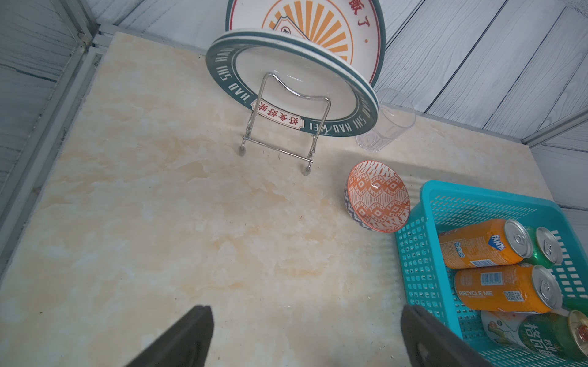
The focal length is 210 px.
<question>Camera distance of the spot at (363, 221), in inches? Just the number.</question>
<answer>12.1</answer>
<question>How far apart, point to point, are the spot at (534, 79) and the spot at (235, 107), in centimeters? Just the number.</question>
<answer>67.8</answer>
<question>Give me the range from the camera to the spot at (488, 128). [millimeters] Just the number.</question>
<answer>617</answer>
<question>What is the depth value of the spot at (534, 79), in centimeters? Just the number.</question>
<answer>48.0</answer>
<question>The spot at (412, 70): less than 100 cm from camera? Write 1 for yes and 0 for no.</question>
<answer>1</answer>
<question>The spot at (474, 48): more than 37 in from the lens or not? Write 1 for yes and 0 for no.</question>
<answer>0</answer>
